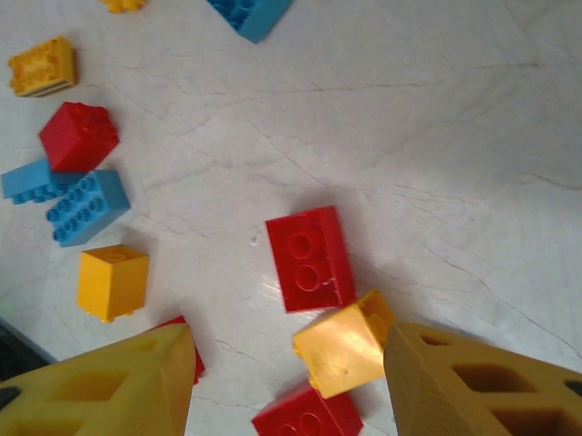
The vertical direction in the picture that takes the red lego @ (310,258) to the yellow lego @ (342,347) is down.
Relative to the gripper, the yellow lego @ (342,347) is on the right.
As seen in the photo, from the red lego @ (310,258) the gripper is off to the left.
